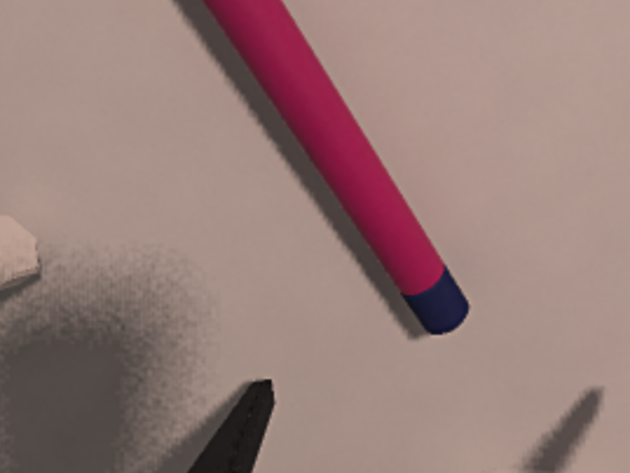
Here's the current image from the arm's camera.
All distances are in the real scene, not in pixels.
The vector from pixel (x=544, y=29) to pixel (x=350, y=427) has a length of 105mm.
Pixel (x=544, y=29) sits 120mm from the camera.
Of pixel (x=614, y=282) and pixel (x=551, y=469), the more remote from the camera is pixel (x=551, y=469).
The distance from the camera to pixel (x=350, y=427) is 178mm.
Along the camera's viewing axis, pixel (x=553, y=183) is 137mm out.
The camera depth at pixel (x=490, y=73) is 125mm.
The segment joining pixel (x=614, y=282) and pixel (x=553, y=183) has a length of 30mm.
